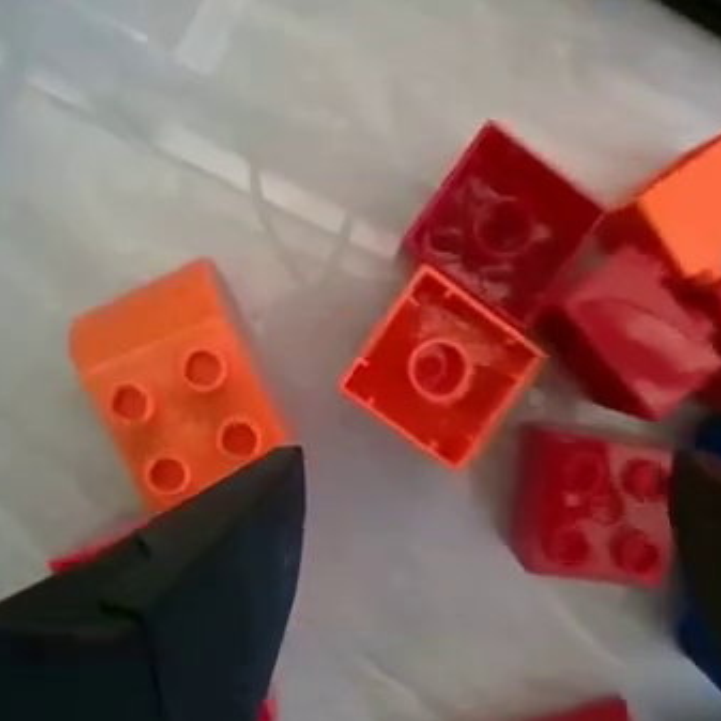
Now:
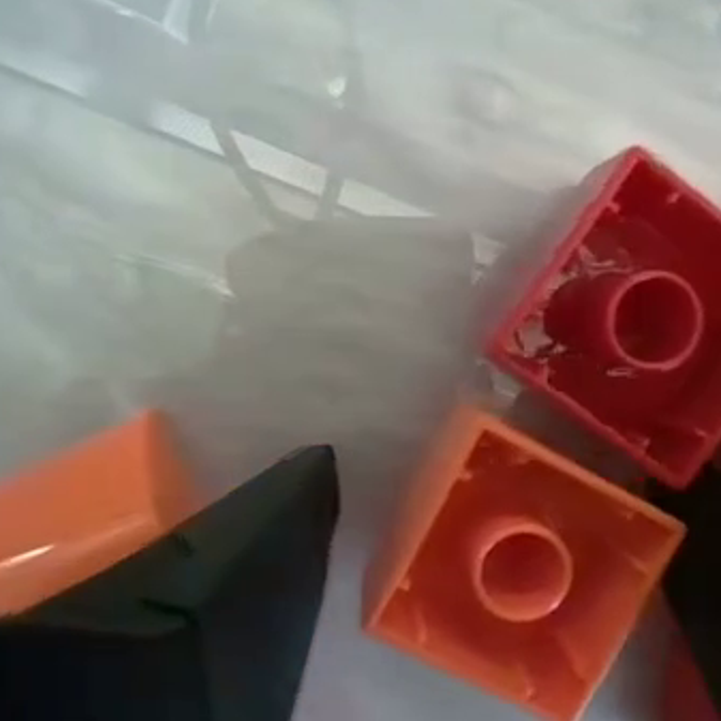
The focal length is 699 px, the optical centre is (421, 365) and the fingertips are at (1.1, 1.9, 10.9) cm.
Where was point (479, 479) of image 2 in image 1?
[419, 308]
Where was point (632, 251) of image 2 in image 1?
[493, 188]
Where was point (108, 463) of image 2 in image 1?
[189, 286]
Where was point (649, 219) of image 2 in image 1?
[505, 166]
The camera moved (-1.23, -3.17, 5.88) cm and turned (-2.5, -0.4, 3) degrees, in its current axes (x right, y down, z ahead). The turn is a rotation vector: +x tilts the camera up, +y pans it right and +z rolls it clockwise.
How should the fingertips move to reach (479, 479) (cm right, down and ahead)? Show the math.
Match in image 1: (419, 308)
Lens distortion: small
With the camera's turn undone = (419, 308) rotated by (2.5, 0.4, -3) degrees = (420, 277)
Disparity in y = 277 − 479 = -202 px
Pixels from centre = 277 − 365 = -88 px
Depth = (focal length × move down − pixels from centre × move ahead) / disparity = (699 × (-3.17) − (-88) × 5.88) / (-202) = (-2215.83 − (-517.44)) / (-202) = -1698.39 / (-202) = 8.4 cm
Right of the camera = (x − centre x) × depth / focal length = (479 − 421) × 8.4 / 699 = 0.7 cm
Down from the camera = (y − centre y) × depth / focal length = (479 − 365) × 8.4 / 699 = 1.4 cm
Offset = (right, down, depth) − fingertips = (0.7, 1.4, 8.4) − (1.1, 1.9, 10.9) = (-0.4, -0.5, -2.5) cm
Is that point where the fingertips would close? maybe
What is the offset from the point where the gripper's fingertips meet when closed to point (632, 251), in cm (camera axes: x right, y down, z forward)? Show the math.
Match in image 1: (493, 188)
Lens distortion: small
With the camera's turn undone = (493, 188) rotated by (2.5, 0.4, -3) degrees = (489, 151)
Disparity in x = 489 − 632 = -143 px
Pixels from centre = 489 − 421 = 68 px
Depth = (focal length × move right − pixels from centre × move ahead) / disparity = (699 × (-1.23) − 68 × 5.88) / (-143) = (-859.77 − 399.84) / (-143) = -1259.61 / (-143) = 8.8 cm
Right of the camera = (x − centre x) × depth / focal length = (632 − 421) × 8.8 / 699 = 2.7 cm
Down from the camera = (y − centre y) × depth / focal length = (251 − 365) × 8.8 / 699 = -1.4 cm
Offset = (right, down, depth) − fingertips = (2.7, -1.4, 8.8) − (1.1, 1.9, 10.9) = (1.6, -3.3, -2.1) cm
Is that point where the fingertips would close? no
